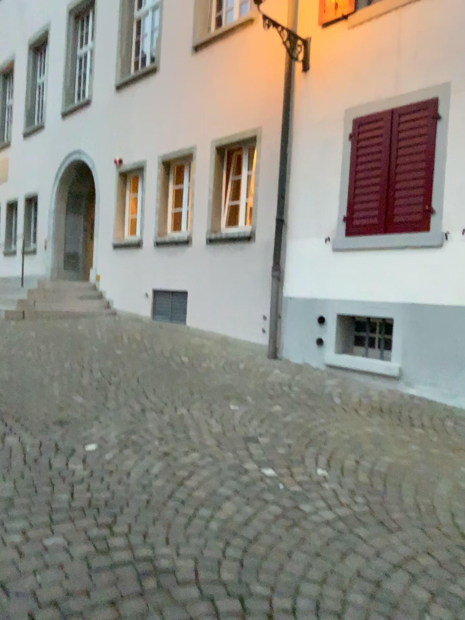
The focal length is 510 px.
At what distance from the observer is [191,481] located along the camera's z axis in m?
3.15

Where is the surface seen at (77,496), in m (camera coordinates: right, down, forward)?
(-0.85, 1.06, 2.83)

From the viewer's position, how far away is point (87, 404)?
4.64 meters

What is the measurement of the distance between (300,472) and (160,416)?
4.83ft

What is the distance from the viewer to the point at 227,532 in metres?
2.57

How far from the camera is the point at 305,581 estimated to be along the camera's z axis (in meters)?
2.22

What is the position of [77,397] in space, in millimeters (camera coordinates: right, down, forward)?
(-1454, 887, 4848)

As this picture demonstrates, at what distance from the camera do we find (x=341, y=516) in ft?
9.35

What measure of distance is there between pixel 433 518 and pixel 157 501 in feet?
5.09

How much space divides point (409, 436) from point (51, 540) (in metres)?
3.03

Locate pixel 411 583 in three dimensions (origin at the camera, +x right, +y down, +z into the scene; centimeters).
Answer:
(80, 124, 227)

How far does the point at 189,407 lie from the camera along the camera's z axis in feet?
15.5

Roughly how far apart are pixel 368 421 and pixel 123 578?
306 centimetres

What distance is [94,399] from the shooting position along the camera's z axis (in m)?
4.81

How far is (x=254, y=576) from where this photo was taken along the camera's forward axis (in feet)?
7.30

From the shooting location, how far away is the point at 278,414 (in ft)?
15.5
